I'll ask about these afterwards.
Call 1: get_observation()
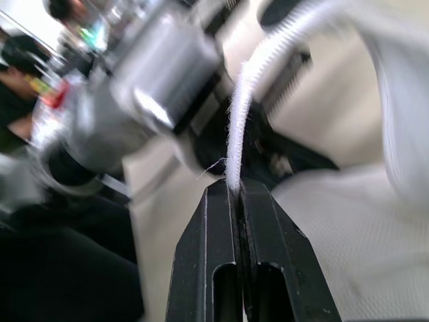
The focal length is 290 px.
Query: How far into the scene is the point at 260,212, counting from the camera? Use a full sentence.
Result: The distance between the lens and the point at 260,212 is 7.2 cm.
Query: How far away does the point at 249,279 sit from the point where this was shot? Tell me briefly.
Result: The scene depth at the point at 249,279 is 6.3 cm.
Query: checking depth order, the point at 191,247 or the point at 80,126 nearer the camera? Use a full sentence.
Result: For the point at 191,247 versus the point at 80,126, closer to the camera is the point at 191,247.
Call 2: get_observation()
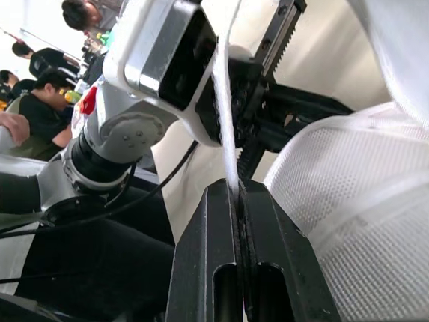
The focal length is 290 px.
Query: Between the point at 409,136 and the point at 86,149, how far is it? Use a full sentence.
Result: The real-world distance between the point at 86,149 and the point at 409,136 is approximately 23.7 cm.
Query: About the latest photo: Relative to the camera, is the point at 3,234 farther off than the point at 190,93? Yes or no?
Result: yes
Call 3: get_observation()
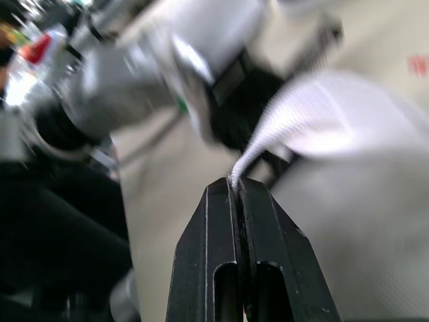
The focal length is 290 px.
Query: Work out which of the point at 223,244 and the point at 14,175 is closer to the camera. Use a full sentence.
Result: In the depth comparison of the point at 223,244 and the point at 14,175, the closer one is the point at 223,244.
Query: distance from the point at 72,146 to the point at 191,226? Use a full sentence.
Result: The point at 72,146 and the point at 191,226 are 20.3 cm apart.
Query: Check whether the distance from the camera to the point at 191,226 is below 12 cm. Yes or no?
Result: yes
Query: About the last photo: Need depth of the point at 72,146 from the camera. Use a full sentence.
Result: Relative to the camera, the point at 72,146 sits at a depth of 24.0 cm.
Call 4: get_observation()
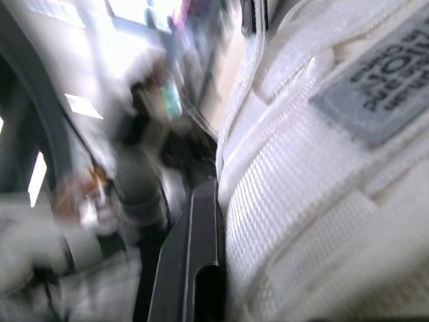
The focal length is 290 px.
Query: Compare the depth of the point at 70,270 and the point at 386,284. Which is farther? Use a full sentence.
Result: From the camera's viewpoint, the farther of the point at 70,270 and the point at 386,284 is the point at 70,270.
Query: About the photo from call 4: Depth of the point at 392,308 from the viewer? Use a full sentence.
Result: The distance between the lens and the point at 392,308 is 6.1 cm.
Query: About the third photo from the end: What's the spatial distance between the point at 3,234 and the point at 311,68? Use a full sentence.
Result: From the point at 3,234 to the point at 311,68 it is 32.9 cm.
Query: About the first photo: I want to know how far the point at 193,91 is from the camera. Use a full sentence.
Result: The range from the camera to the point at 193,91 is 11.0 cm.
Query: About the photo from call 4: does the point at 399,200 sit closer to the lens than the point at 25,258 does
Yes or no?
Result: yes
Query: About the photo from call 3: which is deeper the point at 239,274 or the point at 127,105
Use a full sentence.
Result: Checking the point at 239,274 against the point at 127,105, the farther from the camera turns out to be the point at 127,105.
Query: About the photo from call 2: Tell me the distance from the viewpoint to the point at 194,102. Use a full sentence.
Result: The distance from the camera to the point at 194,102 is 15.0 cm.
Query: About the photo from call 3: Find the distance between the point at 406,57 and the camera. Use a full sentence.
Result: The camera is separated from the point at 406,57 by 22.5 cm.
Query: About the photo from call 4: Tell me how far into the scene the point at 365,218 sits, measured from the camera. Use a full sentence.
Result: Measured from the camera, the point at 365,218 is 6.9 cm away.
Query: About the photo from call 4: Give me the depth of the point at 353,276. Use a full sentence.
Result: As far as I can tell, the point at 353,276 is 6.5 cm from the camera.
